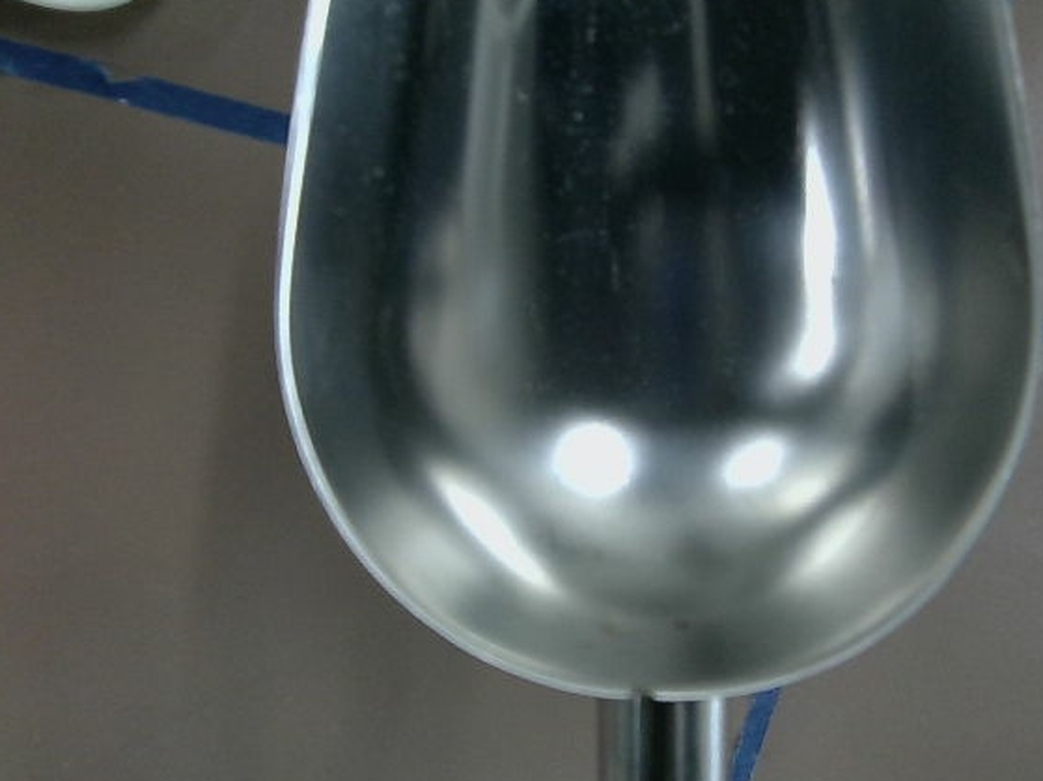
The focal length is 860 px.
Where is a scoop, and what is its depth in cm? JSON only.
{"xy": [661, 314], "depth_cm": 13.1}
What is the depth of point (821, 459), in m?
0.128
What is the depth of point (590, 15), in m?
0.131
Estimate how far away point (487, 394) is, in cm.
12.8
